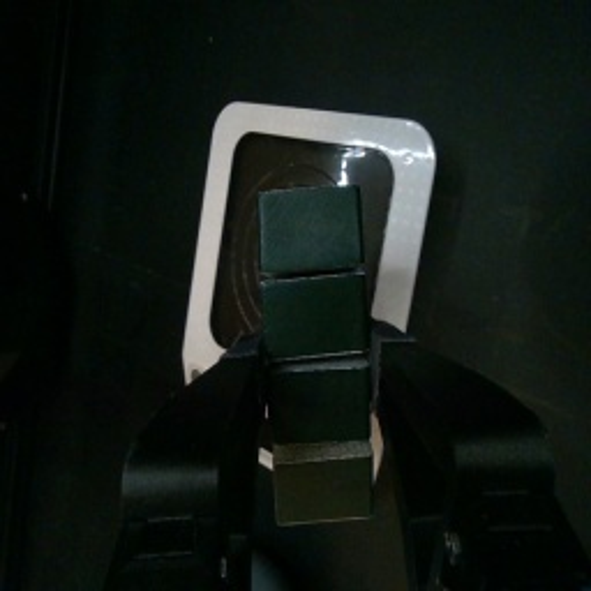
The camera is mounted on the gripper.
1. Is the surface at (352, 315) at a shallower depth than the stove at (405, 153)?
Yep.
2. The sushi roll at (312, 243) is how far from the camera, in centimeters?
Approx. 12.6cm.
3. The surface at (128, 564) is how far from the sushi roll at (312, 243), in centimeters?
Approx. 8.7cm.
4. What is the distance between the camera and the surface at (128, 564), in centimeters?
Approx. 6.6cm.
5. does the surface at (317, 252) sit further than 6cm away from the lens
Yep.
